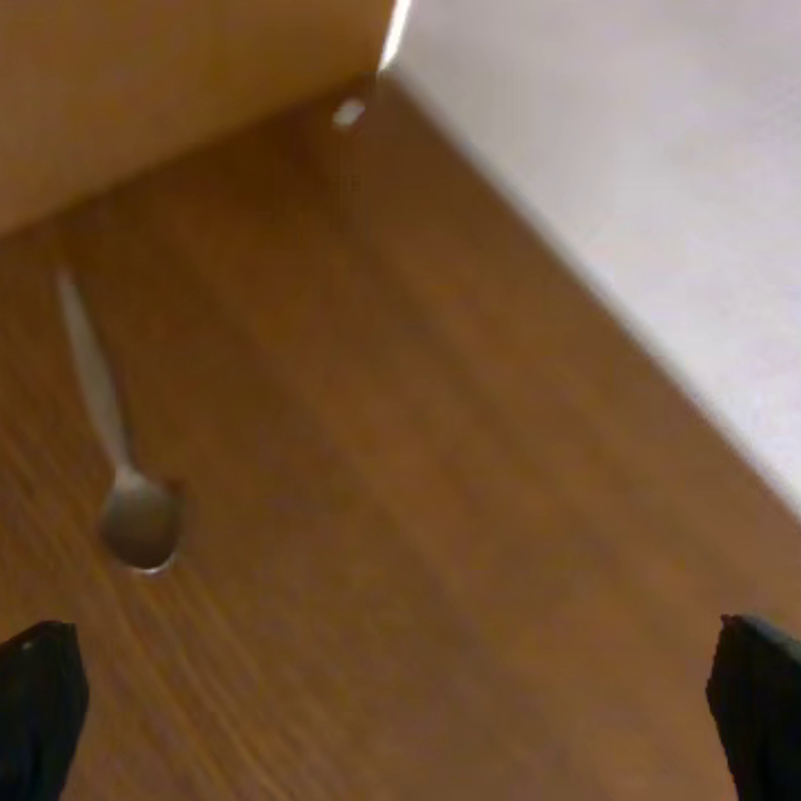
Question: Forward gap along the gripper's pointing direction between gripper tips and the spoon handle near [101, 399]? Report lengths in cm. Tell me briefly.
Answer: Approx. 17.7 centimetres.

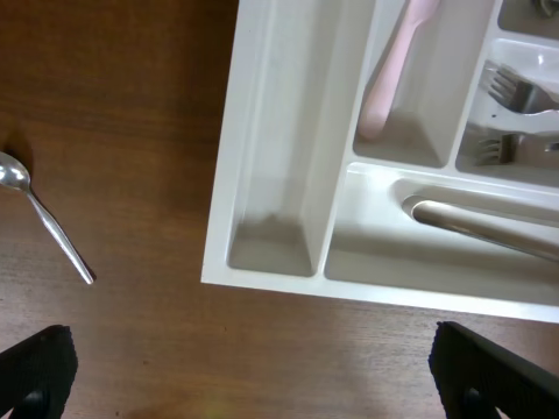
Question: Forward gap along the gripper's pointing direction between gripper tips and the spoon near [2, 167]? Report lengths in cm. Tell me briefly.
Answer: Approx. 21.2 centimetres.

